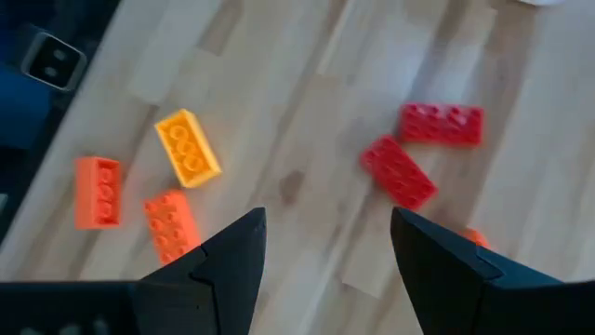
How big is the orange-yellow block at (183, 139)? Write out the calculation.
True size: about 6.7 cm
Edge pixels: (172, 115), (203, 182)
Apparent size = sqrt((203 - 172)^2 + (182 - 115)^2) = 74 px
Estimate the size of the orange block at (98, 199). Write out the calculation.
True size: about 6.4 cm
Edge pixels: (98, 157), (98, 228)
Apparent size = 228 - 157 = 71 px
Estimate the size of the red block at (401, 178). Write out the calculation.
True size: about 6.2 cm
Edge pixels: (372, 145), (423, 203)
Apparent size = sqrt((423 - 372)^2 + (203 - 145)^2) = 77 px
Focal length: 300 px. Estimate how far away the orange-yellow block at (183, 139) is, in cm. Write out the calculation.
Depth = focal length * true size / apparent size = 300 * 6.7 / 74 = 27.2 cm
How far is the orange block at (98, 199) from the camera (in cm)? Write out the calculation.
Depth = focal length * true size / apparent size = 300 * 6.4 / 71 = 27.0 cm
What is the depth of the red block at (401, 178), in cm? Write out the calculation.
Depth = focal length * true size / apparent size = 300 * 6.2 / 77 = 24.2 cm
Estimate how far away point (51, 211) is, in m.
0.301
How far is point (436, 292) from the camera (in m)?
0.077
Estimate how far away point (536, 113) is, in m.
0.255
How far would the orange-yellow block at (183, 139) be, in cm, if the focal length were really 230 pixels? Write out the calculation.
Depth = focal length * true size / apparent size = 230 * 6.7 / 74 = 20.8 cm
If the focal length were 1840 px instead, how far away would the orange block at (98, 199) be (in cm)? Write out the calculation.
Depth = focal length * true size / apparent size = 1840 * 6.4 / 71 = 165.9 cm
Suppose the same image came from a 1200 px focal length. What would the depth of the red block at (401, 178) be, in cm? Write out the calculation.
Depth = focal length * true size / apparent size = 1200 * 6.2 / 77 = 96.6 cm
